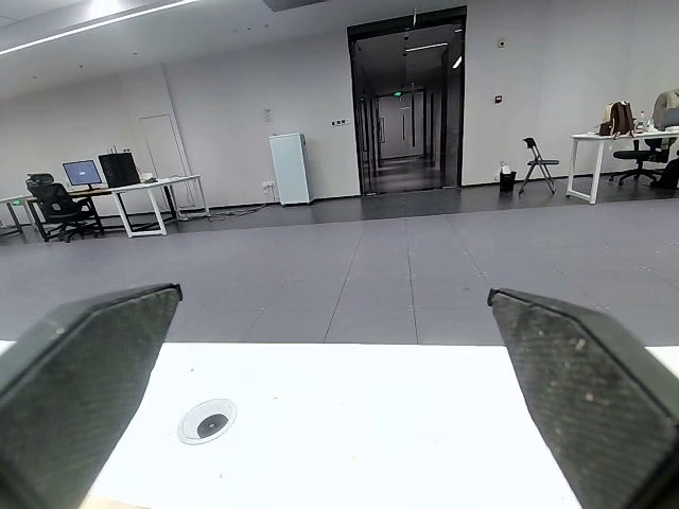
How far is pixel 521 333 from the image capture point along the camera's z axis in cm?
8.2

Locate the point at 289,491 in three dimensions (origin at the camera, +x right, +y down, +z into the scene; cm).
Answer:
(-3.7, 16.8, 24.9)

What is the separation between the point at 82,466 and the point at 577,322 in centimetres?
10.5

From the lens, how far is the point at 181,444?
29.6cm

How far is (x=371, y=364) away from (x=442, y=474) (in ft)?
0.442

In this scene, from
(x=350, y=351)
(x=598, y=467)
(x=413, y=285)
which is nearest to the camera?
(x=598, y=467)

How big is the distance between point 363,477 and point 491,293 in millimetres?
216

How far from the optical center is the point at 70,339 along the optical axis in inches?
2.37

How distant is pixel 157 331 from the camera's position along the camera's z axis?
90mm

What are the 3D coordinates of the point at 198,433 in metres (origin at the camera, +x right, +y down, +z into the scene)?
(-0.131, 0.151, 0.305)

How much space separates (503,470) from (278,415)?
198mm

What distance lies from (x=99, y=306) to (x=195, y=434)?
0.290m

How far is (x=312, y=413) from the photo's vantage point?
0.314 meters

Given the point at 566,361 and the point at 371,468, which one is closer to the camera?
the point at 566,361

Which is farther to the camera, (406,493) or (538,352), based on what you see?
(406,493)

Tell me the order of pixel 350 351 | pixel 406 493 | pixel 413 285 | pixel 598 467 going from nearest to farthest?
pixel 598 467, pixel 406 493, pixel 350 351, pixel 413 285

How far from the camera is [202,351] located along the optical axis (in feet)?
1.400

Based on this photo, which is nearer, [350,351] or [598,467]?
[598,467]

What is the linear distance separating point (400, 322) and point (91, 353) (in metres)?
1.606

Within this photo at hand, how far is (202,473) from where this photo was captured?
0.269m

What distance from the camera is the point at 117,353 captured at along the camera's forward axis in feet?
0.238

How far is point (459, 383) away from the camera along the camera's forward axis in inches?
12.87

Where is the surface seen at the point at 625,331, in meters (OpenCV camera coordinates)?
(0.057, 0.011, 0.063)
